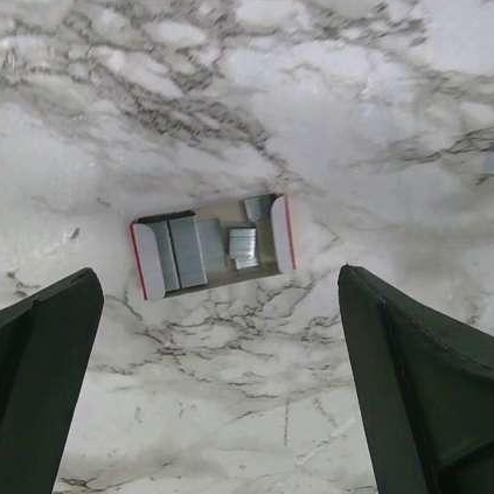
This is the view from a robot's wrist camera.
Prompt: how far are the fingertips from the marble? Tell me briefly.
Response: Straight-line range from the fingertips to the marble: 11.2 centimetres.

